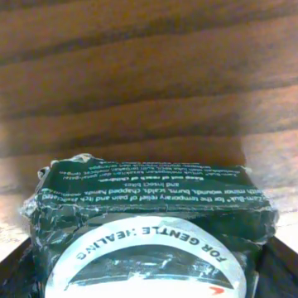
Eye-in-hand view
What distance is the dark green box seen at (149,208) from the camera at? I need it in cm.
6
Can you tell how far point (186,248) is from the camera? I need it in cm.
7
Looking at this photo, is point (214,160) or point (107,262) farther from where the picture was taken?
point (214,160)
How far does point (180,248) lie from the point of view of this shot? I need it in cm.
7
